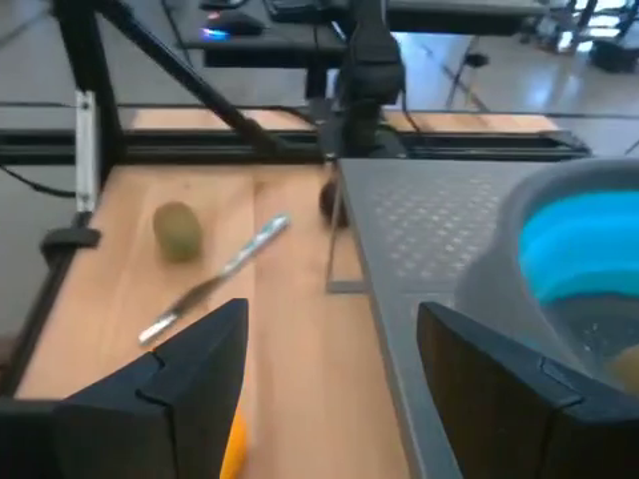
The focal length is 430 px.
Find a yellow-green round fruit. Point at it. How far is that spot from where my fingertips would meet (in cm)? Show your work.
Where the fingertips would meet: at (343, 315), depth ~ 10.9 cm
Yellow-green round fruit: at (176, 220), depth ~ 46.5 cm
Ahead = object depth - fingertip depth = 46.5 - 10.9 = 35.6 cm
Right of the fingertips ~ -14.5 cm
Down from the fingertips ~ -4.2 cm
Straight-line distance = sqrt(ahead**2 + right**2 + down**2) = sqrt(35.6**2 + (-14.5)**2 + (-4.2)**2) = 38.7 cm
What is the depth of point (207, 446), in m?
0.076
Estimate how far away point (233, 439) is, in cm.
29.4
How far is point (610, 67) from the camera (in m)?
3.613
